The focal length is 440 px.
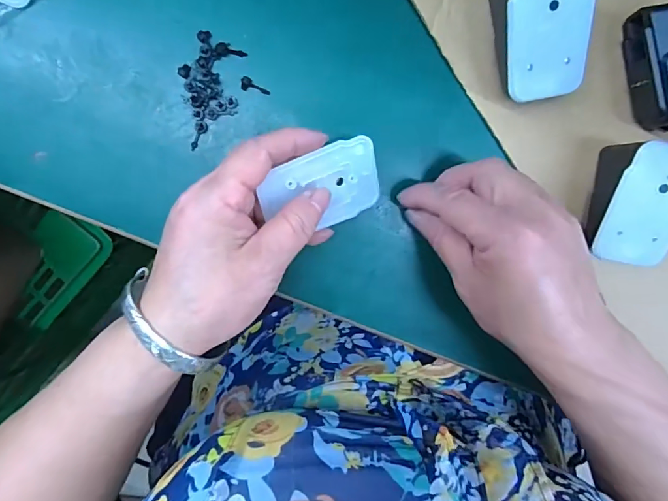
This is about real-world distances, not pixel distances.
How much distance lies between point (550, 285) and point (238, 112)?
0.19 metres

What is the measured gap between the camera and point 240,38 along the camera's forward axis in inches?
9.59

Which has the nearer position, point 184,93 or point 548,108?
point 184,93

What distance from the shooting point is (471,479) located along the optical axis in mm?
203

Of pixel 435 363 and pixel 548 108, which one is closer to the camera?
pixel 548 108

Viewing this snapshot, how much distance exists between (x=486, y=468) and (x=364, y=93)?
0.667 feet

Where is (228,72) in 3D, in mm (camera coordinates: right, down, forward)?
(-62, -104, 246)

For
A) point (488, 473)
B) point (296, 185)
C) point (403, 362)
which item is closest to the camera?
point (488, 473)

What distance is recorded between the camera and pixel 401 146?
269 millimetres

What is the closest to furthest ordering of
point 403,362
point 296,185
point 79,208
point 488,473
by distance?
point 488,473 < point 296,185 < point 79,208 < point 403,362

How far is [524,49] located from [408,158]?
8.4 centimetres

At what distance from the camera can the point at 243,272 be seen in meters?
0.20

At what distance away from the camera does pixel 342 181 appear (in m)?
0.25

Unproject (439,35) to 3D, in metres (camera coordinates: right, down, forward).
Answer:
(0.062, -0.126, 0.251)

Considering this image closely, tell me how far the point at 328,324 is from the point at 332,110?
158 mm

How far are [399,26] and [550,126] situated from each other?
0.366ft

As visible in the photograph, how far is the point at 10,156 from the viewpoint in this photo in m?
0.24

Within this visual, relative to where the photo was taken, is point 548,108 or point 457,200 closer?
point 457,200

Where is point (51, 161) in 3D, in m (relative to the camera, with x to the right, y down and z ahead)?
(-0.164, -0.052, 0.246)

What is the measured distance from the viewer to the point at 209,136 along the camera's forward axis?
252mm

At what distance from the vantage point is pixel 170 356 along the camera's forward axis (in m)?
0.20

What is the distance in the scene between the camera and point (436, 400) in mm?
290

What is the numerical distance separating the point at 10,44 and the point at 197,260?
172 mm
